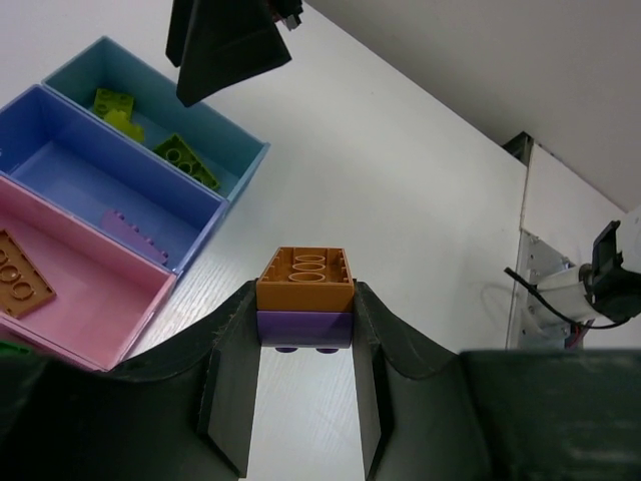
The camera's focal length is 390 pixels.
[request] Along the optical axis, what's the offset from pixel (x=548, y=97) to pixel (x=496, y=142)?
A) 92 millimetres B) 53 millimetres
[reply] A
[request] If I'm looking through this camera, how far away is pixel (x=18, y=200)?
A) 280 millimetres B) 535 millimetres
[reply] A
[request] Report the point-to-point distance between pixel (x=18, y=200) and pixel (x=548, y=97).
A) 2033 millimetres B) 402 millimetres C) 1184 millimetres D) 690 millimetres
[reply] D
[request] How far is pixel (x=562, y=144) from where the picture was taken?
A) 1122 millimetres B) 663 millimetres
[reply] B
[request] What's farther from the viewpoint: pixel (x=382, y=285) or pixel (x=572, y=188)?
A) pixel (x=572, y=188) B) pixel (x=382, y=285)
[reply] A
[request] Distance of pixel (x=565, y=346) from the lens?
A) 272 millimetres B) 516 millimetres
[reply] B
[request] Find the distance between pixel (x=572, y=188) and pixel (x=496, y=142).
A) 151 millimetres B) 91 millimetres
[reply] A
